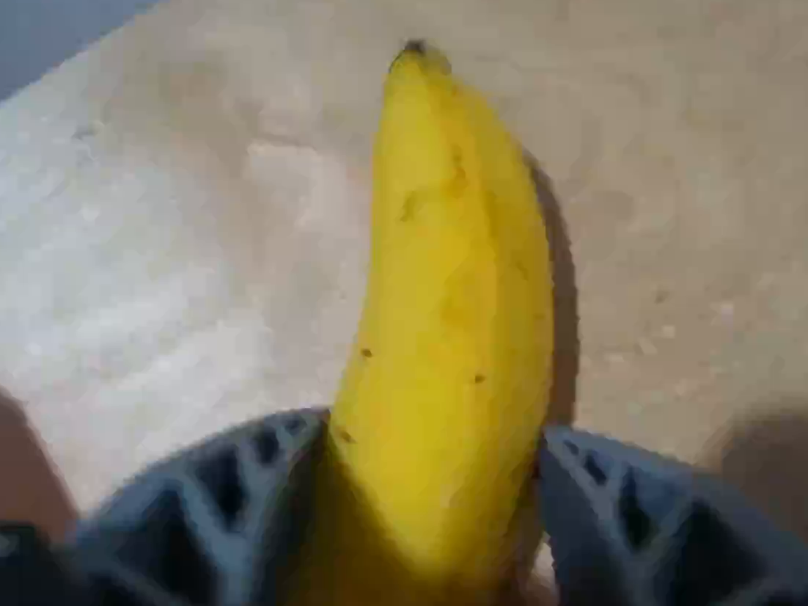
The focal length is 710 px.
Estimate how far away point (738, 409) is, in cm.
12.5
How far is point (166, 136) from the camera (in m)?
0.220
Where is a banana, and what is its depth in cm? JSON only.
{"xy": [428, 450], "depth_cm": 9.9}
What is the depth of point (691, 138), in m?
0.165
